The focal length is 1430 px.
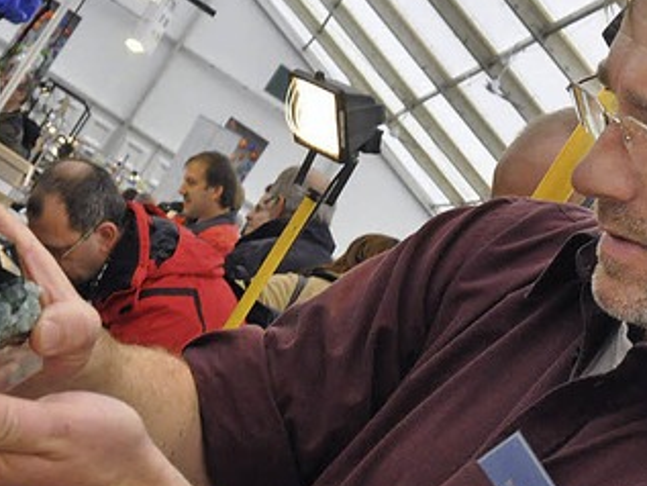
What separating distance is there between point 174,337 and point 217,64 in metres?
19.0

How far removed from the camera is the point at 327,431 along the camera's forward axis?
5.86ft

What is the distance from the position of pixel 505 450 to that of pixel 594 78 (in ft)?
2.02

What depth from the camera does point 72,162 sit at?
4.17 meters

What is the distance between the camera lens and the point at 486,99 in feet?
43.0

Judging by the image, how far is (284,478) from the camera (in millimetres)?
1781

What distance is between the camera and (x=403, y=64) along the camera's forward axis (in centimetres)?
1562

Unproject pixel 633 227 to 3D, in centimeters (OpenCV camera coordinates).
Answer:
(34, -2, 158)

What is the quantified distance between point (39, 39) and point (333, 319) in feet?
25.5

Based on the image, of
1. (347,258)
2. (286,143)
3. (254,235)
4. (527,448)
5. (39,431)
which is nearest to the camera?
(39,431)

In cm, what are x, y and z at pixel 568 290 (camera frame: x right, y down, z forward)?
(30, 6, 174)

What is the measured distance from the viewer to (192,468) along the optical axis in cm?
175

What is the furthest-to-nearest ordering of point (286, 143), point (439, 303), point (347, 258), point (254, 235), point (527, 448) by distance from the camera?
point (286, 143) → point (254, 235) → point (347, 258) → point (439, 303) → point (527, 448)

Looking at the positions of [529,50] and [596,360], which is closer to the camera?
[596,360]

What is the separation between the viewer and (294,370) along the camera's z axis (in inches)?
71.1

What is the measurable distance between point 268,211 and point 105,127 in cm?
1695

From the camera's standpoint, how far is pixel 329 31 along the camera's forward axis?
1869 cm

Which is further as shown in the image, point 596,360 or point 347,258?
point 347,258

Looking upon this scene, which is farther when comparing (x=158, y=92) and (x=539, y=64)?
(x=158, y=92)

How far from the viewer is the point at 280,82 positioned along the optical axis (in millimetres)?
22343

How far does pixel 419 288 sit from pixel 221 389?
0.29 metres

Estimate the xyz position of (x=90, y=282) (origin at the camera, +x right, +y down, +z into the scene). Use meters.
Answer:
(-0.66, 0.11, 4.06)

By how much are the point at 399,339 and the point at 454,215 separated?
0.20 meters
